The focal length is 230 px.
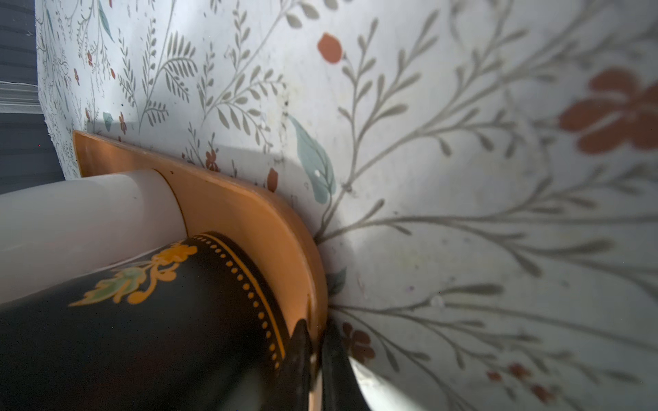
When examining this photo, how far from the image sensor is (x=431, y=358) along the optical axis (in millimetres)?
70

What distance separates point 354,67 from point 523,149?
0.148 feet

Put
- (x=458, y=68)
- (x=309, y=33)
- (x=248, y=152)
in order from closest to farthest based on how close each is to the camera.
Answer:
(x=458, y=68), (x=309, y=33), (x=248, y=152)

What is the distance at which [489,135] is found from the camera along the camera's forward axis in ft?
0.167

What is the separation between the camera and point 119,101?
194 millimetres

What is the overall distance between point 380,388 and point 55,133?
2.280ft

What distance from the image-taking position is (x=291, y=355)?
70 millimetres

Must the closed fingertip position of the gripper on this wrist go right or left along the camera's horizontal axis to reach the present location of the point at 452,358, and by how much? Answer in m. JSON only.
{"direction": "right", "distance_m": 0.040}

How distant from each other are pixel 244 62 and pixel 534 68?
0.091 metres

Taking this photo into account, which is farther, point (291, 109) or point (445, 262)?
point (291, 109)

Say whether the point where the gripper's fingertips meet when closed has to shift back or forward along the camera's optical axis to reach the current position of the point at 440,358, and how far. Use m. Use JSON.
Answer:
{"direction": "back", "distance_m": 0.026}

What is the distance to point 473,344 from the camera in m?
0.062

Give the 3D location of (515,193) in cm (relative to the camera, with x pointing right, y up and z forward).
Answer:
(4.3, 0.1, 5.0)

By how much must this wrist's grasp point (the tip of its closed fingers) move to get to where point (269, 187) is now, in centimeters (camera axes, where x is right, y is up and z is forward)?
(-2.0, 5.5, 0.6)

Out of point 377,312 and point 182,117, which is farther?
point 182,117

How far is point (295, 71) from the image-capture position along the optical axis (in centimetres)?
7.9

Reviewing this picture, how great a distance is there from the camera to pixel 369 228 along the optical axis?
2.90 inches

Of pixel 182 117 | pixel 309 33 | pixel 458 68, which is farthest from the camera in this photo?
pixel 182 117

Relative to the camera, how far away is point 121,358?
68 millimetres

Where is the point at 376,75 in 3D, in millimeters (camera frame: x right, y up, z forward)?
(16, 32, 63)

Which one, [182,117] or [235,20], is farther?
[182,117]

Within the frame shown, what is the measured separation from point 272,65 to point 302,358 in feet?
0.303

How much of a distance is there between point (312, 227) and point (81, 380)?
77 mm

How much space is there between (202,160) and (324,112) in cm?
8.7

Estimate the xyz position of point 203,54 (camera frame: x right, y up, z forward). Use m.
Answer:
(-0.054, 0.065, 0.109)

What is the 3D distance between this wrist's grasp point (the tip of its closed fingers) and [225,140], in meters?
0.091

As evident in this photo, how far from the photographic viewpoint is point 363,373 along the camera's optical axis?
0.088 metres
